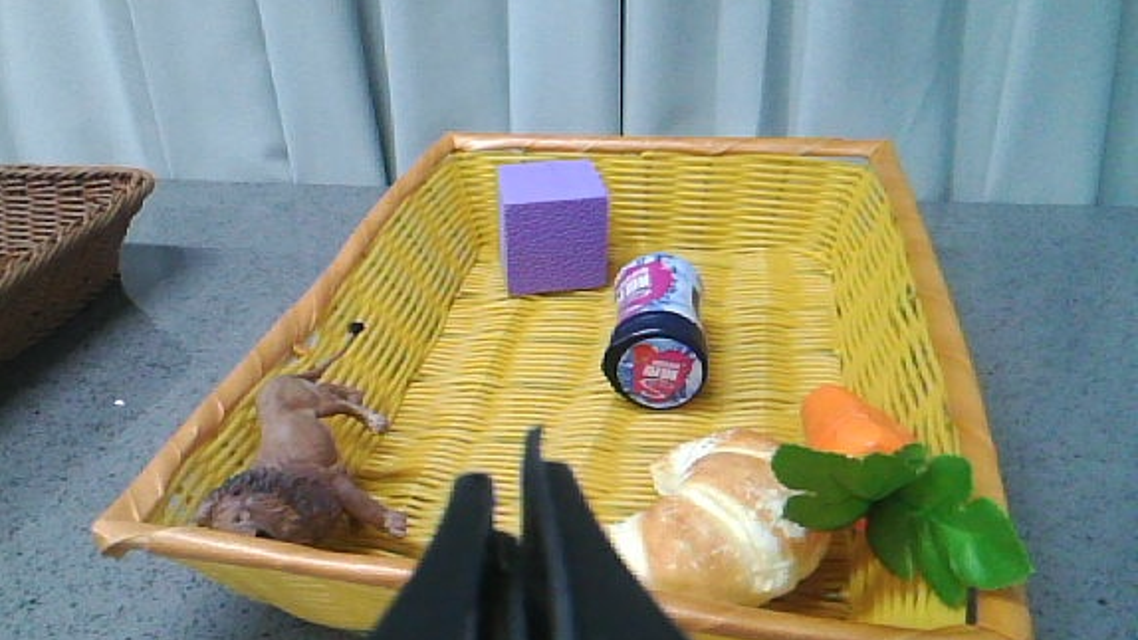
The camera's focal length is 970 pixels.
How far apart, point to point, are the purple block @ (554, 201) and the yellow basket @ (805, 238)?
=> Roughly 17.2 cm in a straight line.
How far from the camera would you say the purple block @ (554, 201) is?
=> 54.8 cm or so.
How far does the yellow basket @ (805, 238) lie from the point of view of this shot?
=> The camera is 60.9 cm from the yellow basket @ (805, 238).
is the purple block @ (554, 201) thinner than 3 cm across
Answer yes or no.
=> No.
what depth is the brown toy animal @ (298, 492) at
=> 35.8 cm or so.
